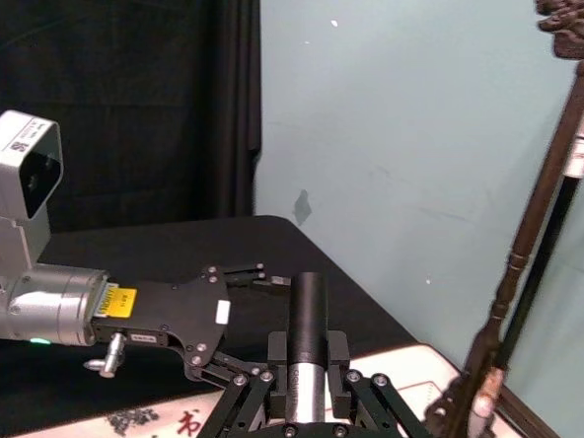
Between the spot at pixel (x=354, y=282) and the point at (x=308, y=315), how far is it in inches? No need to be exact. 18 in
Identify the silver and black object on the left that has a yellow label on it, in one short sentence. It is a robot arm with a gripper on its end.
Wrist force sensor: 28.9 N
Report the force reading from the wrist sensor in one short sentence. The wrist force sensor reads 28.9 N.
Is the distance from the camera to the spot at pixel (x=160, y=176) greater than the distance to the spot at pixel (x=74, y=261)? yes
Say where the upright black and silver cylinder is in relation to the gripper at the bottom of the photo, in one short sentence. The cylinder is between the fingers of the gripper.
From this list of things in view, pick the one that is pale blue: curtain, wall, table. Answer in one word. Wall
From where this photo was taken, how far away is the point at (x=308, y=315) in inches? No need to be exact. 6 in
